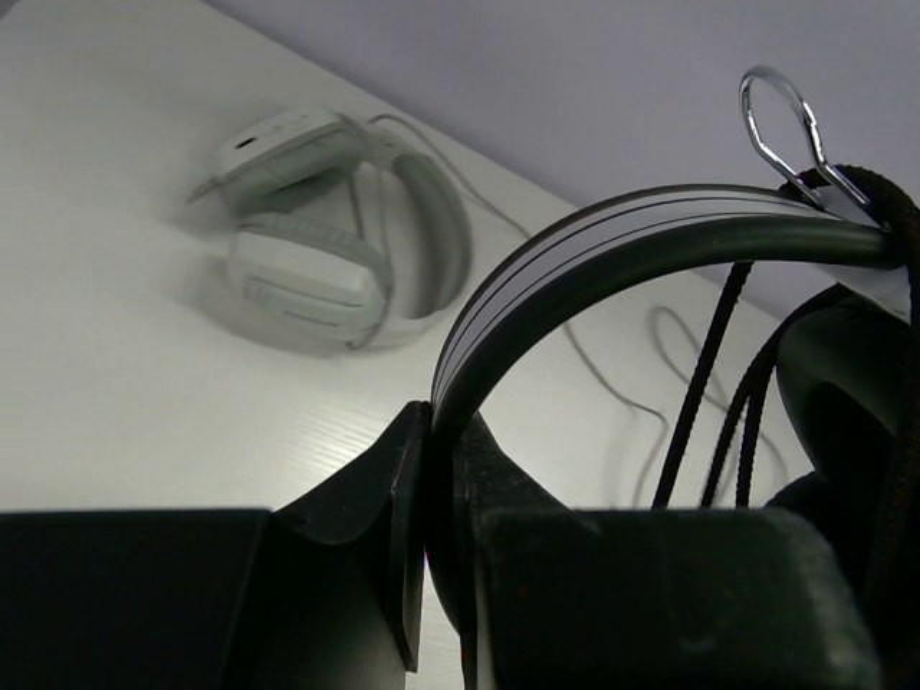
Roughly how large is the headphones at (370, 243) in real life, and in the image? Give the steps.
Actual span: about 20.2 cm
Endpoints: (216, 166), (462, 289)
Span in pixels = sqrt((462 - 216)^2 + (289 - 166)^2) = 275 px
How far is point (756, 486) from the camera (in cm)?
59.7
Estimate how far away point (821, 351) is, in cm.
14.0
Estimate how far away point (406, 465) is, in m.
0.10
